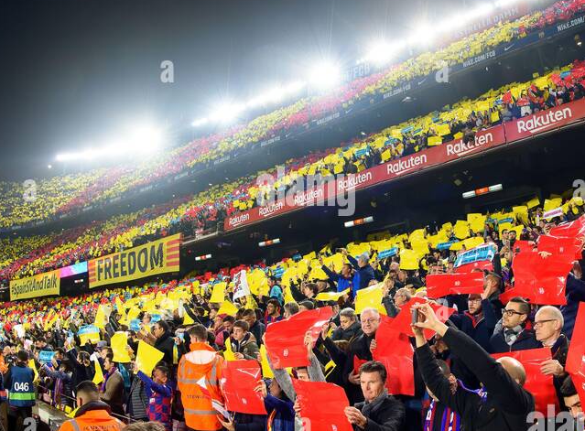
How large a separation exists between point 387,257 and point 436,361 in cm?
1029

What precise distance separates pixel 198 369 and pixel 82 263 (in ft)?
94.5

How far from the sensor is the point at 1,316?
1545 inches

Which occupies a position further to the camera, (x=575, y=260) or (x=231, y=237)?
(x=231, y=237)

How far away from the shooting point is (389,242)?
57.6ft

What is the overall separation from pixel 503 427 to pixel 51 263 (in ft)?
137

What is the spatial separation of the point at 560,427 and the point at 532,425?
0.15m

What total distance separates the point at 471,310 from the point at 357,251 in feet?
39.1

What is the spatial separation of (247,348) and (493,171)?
14736mm

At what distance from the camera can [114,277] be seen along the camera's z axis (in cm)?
2809

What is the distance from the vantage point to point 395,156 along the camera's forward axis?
18560 millimetres

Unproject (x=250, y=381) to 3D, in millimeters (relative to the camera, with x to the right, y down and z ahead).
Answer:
(-389, 1553, 5613)

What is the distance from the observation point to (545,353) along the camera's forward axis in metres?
3.79

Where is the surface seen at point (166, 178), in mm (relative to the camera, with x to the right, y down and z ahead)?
(-7666, -2201, 37083)

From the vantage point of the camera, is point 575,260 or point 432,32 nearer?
point 575,260

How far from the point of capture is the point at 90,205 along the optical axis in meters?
46.5

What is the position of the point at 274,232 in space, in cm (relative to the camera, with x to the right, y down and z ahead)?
(-72, 72, 2454)

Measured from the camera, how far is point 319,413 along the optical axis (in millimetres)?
4619

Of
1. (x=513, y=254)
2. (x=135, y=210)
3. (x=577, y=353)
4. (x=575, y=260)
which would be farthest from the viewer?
(x=135, y=210)

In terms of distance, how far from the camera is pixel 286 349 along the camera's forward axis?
538 cm

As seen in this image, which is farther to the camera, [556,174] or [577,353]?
[556,174]

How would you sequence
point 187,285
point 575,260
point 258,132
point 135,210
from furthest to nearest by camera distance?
point 135,210, point 258,132, point 187,285, point 575,260

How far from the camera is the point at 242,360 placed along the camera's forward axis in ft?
18.9
